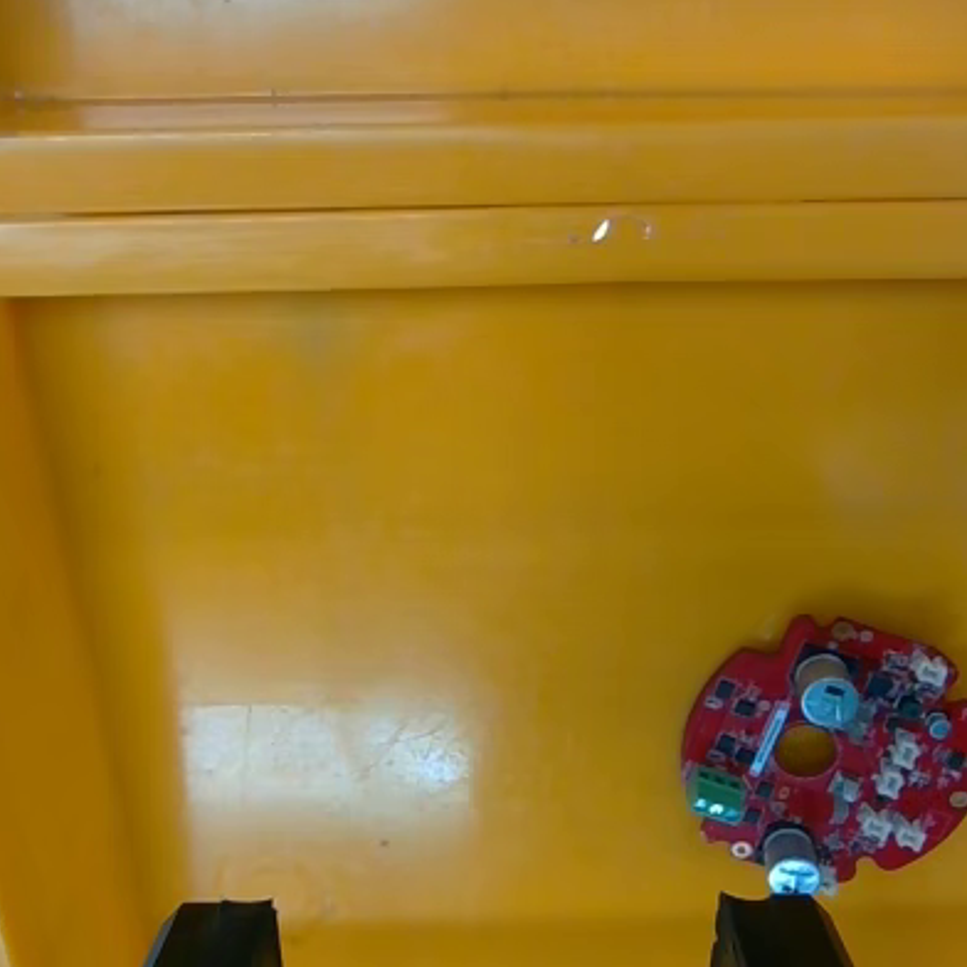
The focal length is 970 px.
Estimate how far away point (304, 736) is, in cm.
30.5
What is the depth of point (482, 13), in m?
0.231
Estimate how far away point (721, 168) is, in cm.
18.3
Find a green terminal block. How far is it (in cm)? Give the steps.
Pixel: (711, 795)
Edges: (686, 785), (744, 805)
Size in the image = √((744 - 686)² + (805 - 785)²) = 61 px
True size ≈ 1.9 cm
Depth = focal length × true size / size in the image = 970 × 1.9 / 61 = 30.2 cm
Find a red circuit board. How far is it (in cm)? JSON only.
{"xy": [909, 768], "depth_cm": 29.2}
